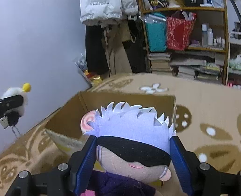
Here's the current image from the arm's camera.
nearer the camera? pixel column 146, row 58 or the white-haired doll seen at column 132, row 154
white-haired doll seen at column 132, row 154

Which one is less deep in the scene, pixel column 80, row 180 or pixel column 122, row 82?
pixel column 80, row 180

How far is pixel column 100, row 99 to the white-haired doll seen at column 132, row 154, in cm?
26.1

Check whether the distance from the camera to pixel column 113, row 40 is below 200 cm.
yes

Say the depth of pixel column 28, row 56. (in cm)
96.7

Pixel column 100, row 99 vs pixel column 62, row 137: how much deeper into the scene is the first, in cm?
11.8

